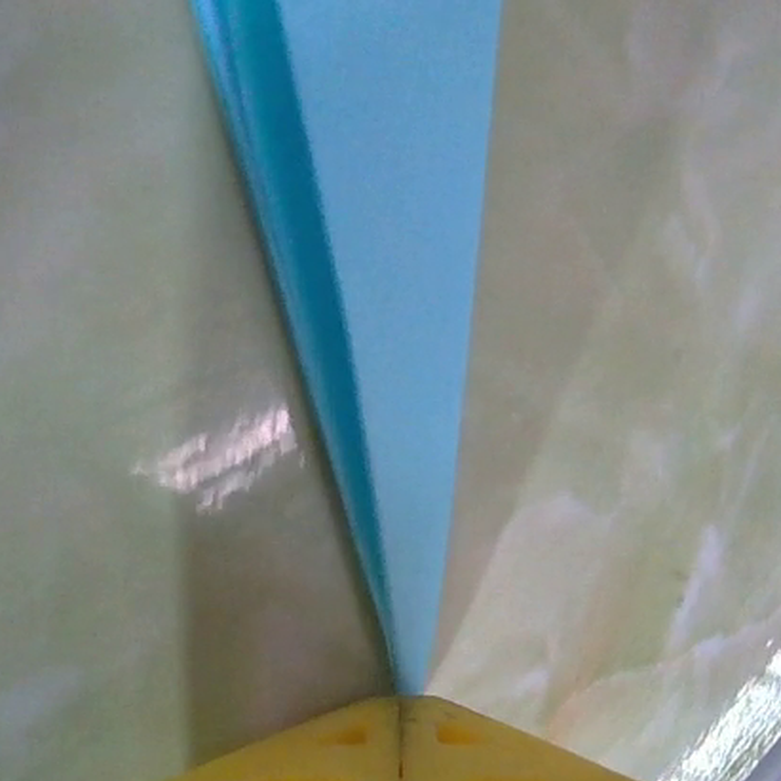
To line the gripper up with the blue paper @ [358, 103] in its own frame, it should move 0.2 inches to the left and 2.6 inches up.
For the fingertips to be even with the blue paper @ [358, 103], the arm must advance 0.4 inches.
